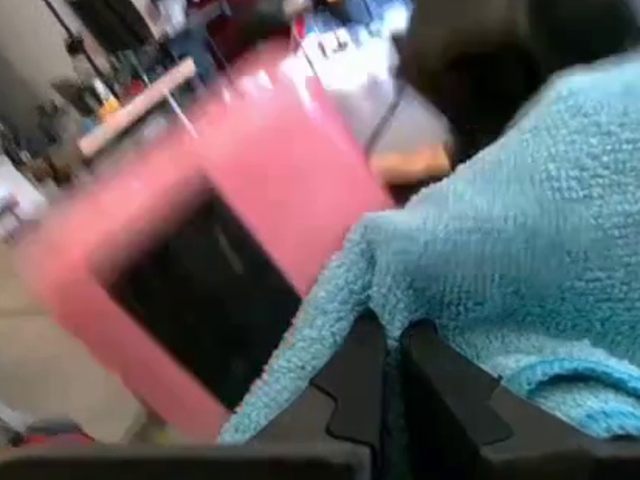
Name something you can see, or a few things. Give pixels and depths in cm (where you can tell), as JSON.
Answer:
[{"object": "cloth", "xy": [340, 294], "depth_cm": 10.5}, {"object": "dark screen", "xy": [206, 279]}]

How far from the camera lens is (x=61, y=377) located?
2.55m

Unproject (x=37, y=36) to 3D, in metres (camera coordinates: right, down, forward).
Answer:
(-2.224, -1.607, 4.122)

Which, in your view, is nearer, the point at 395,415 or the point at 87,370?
the point at 395,415

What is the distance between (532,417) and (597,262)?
4.9 cm

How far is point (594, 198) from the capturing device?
0.322 ft

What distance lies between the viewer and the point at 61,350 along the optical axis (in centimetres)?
280.6

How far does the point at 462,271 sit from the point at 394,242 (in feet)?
0.05

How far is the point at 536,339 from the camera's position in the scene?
100 millimetres

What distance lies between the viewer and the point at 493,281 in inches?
3.87

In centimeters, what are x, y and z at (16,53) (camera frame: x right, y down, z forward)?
(-240.2, -147.6, 413.6)

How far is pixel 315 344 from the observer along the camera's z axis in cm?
10.1

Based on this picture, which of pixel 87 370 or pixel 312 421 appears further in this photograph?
pixel 87 370

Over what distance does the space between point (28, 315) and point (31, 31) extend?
225.9cm

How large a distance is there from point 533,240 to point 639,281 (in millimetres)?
23

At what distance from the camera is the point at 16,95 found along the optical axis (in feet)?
13.92

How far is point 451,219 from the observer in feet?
0.33

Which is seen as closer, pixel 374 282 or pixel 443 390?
pixel 443 390
